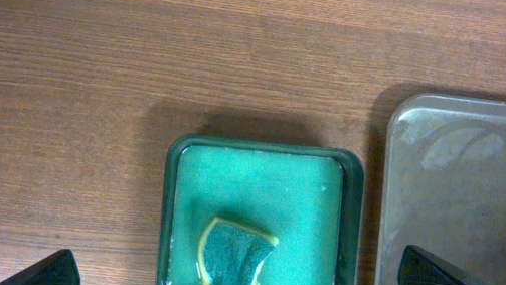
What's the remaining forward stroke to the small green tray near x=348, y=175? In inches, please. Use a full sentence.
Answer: Along the tool axis, the small green tray near x=348, y=175 sits beyond the tool tip by 8.7 inches.
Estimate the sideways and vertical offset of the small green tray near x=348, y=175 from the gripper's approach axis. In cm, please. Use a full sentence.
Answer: To line the gripper up with the small green tray near x=348, y=175 in its own frame, it should move 11.1 centimetres to the right and 9.9 centimetres down.
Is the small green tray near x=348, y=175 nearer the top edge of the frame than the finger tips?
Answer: Yes.
